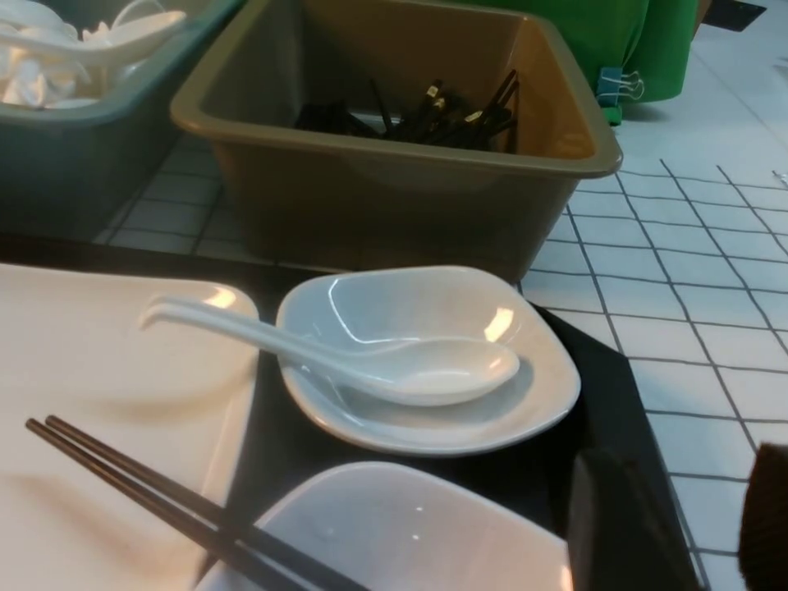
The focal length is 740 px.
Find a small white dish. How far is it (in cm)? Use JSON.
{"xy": [399, 528], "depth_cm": 25.8}
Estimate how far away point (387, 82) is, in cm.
60.8
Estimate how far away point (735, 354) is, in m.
0.411
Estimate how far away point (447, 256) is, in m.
0.424
